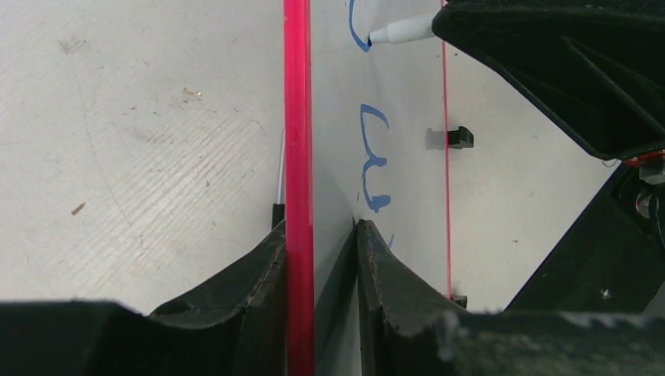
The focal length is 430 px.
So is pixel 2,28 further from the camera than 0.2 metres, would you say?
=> Yes
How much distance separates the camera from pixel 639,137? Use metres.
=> 0.139 metres
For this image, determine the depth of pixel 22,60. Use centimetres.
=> 33.5 centimetres
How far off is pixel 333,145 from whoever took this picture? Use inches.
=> 5.2 inches
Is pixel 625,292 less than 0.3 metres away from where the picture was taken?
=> No
